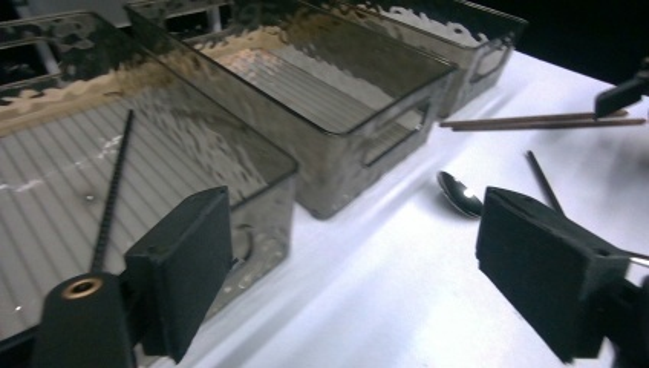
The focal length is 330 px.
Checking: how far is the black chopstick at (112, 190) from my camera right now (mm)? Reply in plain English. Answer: The distance from the camera to the black chopstick at (112, 190) is 236 millimeters.
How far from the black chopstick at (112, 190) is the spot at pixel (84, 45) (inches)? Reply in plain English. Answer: The distance from the spot at pixel (84, 45) to the black chopstick at (112, 190) is 5.6 inches.
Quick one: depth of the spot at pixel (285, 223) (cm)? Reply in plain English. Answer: The distance between the lens and the spot at pixel (285, 223) is 18.7 centimeters.
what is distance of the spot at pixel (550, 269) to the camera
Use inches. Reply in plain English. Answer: From where the picture was taken, the spot at pixel (550, 269) is about 2.7 inches away.
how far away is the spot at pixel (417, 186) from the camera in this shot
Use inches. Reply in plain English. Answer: The spot at pixel (417, 186) appears at a camera distance of 10.9 inches.
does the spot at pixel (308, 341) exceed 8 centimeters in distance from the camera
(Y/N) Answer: Y.
